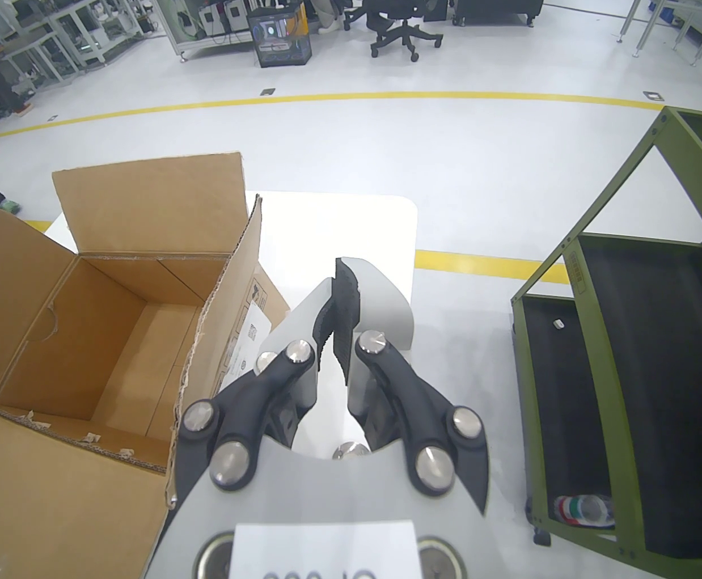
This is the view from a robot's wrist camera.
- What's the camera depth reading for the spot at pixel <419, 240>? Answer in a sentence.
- The picture puts the spot at pixel <419, 240> at a depth of 4.2ft.
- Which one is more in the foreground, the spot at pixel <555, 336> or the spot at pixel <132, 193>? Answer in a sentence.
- The spot at pixel <555, 336> and the spot at pixel <132, 193> differ in depth, and the closer of them is the spot at pixel <132, 193>.
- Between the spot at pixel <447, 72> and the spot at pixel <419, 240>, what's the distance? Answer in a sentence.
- Taking depth into account, the spot at pixel <447, 72> and the spot at pixel <419, 240> are 5.7ft apart.
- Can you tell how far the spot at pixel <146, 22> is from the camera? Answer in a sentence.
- Relative to the camera, the spot at pixel <146, 22> sits at a depth of 10.9ft.
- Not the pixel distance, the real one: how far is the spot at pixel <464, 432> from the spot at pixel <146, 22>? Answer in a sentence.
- The real-world distance between the spot at pixel <464, 432> and the spot at pixel <146, 22> is approximately 19.4ft.
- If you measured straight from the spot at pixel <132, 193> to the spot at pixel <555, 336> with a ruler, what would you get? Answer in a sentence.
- The distance of the spot at pixel <132, 193> from the spot at pixel <555, 336> is about 3.7ft.
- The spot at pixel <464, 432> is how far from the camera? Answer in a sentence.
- The estimated depth of the spot at pixel <464, 432> from the camera is 0.2ft.
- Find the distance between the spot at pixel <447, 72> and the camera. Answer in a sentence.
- The range from the camera to the spot at pixel <447, 72> is 6.7ft.
